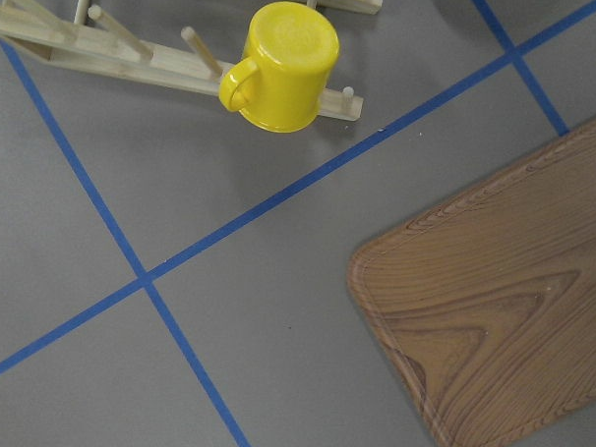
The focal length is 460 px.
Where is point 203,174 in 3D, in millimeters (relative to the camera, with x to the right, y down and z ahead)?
(-90, -46, 431)

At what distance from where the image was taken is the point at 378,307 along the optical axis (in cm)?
40.7

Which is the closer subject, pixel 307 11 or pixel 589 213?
pixel 307 11

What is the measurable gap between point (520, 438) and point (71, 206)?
0.468m

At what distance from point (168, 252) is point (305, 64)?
0.222m

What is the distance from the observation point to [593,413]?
40.3 centimetres

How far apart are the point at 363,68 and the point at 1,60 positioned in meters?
0.352

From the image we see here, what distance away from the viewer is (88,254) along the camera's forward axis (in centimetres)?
43.7

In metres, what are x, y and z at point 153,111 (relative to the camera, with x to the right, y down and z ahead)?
(-0.137, -0.107, 0.434)

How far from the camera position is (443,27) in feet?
1.371

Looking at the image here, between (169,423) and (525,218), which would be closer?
(525,218)

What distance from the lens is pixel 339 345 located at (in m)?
0.422

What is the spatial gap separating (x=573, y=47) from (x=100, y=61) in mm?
429

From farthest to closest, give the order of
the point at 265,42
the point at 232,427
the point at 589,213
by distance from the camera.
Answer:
the point at 232,427, the point at 589,213, the point at 265,42

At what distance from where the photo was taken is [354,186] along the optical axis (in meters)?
0.422

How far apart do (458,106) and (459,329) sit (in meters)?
0.200

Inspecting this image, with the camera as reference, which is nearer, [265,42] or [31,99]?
[265,42]

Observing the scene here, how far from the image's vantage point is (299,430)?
16.69 inches

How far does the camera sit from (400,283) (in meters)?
0.406

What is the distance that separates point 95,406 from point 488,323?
0.375 metres

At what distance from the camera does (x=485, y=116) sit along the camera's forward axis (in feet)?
1.361

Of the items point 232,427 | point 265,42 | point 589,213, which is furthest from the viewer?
point 232,427

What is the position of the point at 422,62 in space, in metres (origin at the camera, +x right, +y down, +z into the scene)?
(0.113, -0.147, 0.419)
